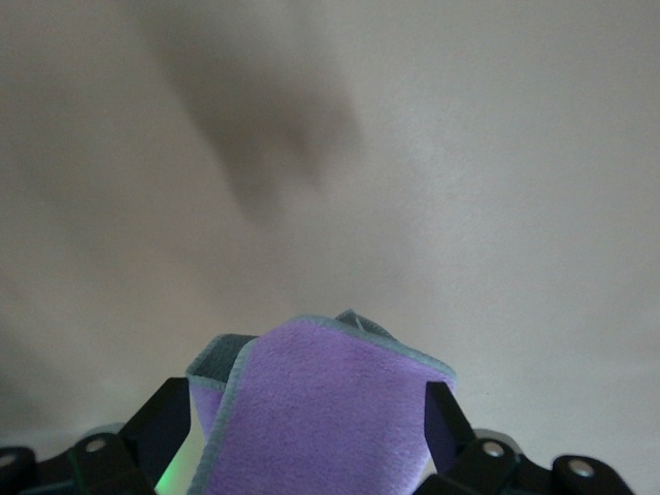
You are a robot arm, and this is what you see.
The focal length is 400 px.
Given the towel located at 320,411 and the spot at pixel 530,436, the farther one from the lens is the spot at pixel 530,436.
Given the spot at pixel 140,138 and the spot at pixel 443,401, the farther one from the lens is the spot at pixel 140,138.
Given the spot at pixel 19,51 and the spot at pixel 290,385, the farther one from the lens is the spot at pixel 19,51.
The z-distance from the camera to the spot at pixel 427,222 is 40 centimetres.
The estimated distance from the towel located at 320,411 to the spot at pixel 140,138 is 30 centimetres.
Along the camera's viewing axis, the spot at pixel 229,206 is 40 centimetres out.
The spot at pixel 443,401 and the spot at pixel 427,222 sit about 29 centimetres from each other.
